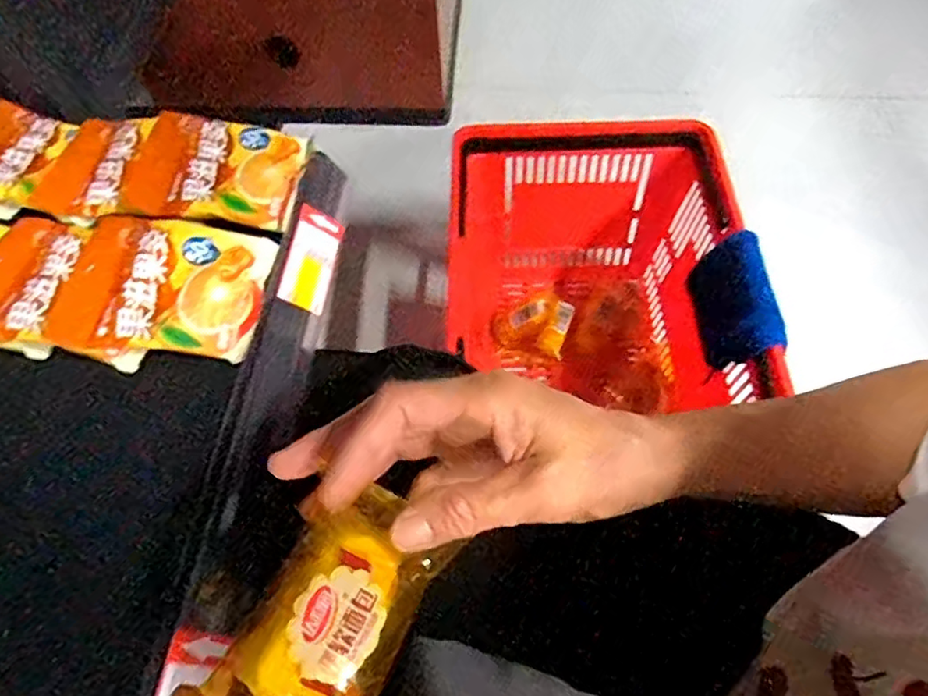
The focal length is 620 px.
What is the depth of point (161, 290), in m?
0.420
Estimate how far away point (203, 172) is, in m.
0.482
